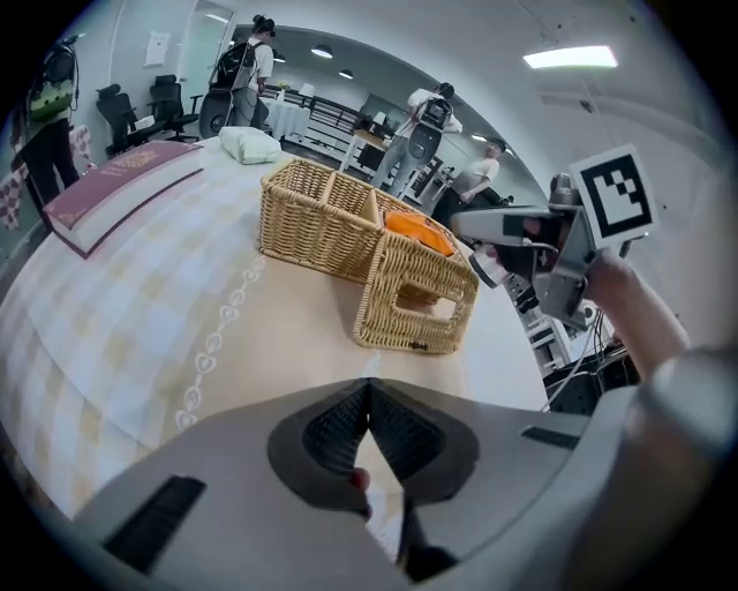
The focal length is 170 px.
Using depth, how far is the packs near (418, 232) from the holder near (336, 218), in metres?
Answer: Approximately 0.117 m.
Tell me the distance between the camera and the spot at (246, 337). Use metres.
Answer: Depth: 0.140 m.
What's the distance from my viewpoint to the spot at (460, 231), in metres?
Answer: It's roughly 0.175 m from the lens.
